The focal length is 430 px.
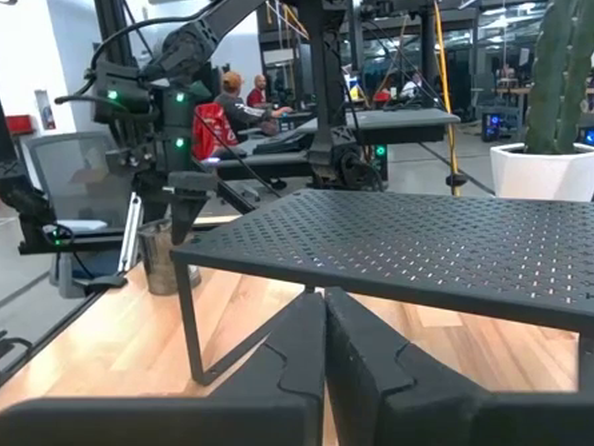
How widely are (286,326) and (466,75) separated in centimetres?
489.9

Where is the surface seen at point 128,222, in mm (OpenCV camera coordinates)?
(-295, -1, 750)

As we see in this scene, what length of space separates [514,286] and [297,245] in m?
0.158

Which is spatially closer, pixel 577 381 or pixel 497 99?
pixel 577 381

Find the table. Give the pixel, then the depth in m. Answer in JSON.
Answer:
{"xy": [114, 377], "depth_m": 0.424}

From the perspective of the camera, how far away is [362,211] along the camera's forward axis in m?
0.413

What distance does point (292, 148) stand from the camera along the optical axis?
136.9 centimetres

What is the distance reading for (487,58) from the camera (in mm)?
4340

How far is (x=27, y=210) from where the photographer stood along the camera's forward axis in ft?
2.624

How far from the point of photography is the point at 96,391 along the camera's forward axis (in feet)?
1.318

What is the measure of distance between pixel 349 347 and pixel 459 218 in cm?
32.2

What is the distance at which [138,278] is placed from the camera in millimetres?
670

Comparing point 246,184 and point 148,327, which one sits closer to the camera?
point 148,327

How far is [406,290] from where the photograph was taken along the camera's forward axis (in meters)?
0.257

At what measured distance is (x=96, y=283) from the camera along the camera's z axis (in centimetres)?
63.9

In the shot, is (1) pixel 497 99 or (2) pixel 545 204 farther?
(1) pixel 497 99

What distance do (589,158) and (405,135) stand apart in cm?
66.2

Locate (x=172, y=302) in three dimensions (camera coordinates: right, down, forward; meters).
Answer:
(-0.167, 0.106, 0.574)
